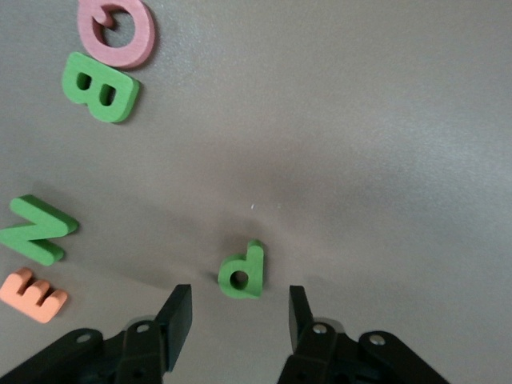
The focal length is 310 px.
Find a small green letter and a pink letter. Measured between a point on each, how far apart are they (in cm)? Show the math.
Small green letter: pixel (91, 83), depth ≈ 14.3 cm
Pink letter: pixel (94, 16), depth ≈ 13.5 cm
Difference in the image plane ≈ 2.7 cm
Depth difference = 14.3 − 13.5 = 0.8 cm
Straight-line distance = √(difference in the image plane² + depth difference²) = √(2.7² + 0.8²) = 2.8 cm
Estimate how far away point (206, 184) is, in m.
0.163
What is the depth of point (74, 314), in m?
0.186
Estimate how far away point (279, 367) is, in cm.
19.7
